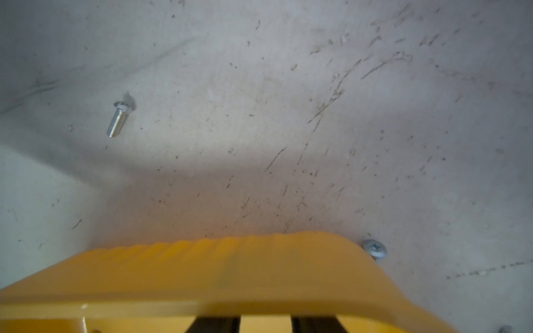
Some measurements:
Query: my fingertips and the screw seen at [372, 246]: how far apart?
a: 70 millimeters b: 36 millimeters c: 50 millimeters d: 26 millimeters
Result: a
